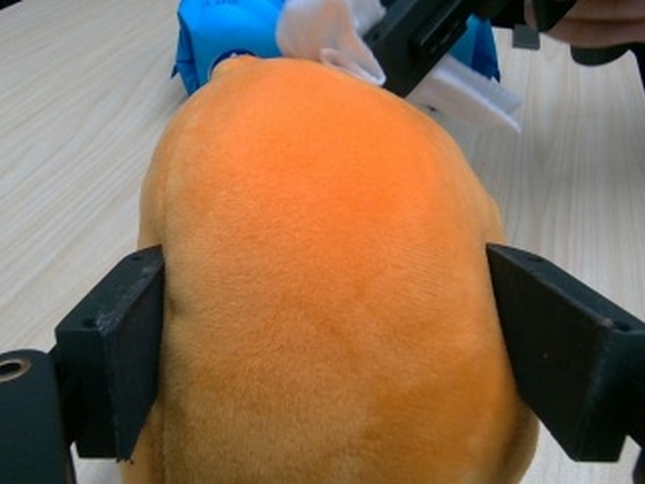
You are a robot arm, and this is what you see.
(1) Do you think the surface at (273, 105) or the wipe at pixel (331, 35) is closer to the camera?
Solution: the surface at (273, 105)
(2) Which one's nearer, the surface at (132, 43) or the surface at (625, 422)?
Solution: the surface at (625, 422)
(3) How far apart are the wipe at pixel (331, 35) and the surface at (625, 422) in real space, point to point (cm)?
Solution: 11.1 cm
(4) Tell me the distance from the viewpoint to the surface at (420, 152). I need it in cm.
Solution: 9.1 cm
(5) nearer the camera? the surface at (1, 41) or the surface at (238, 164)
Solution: the surface at (238, 164)
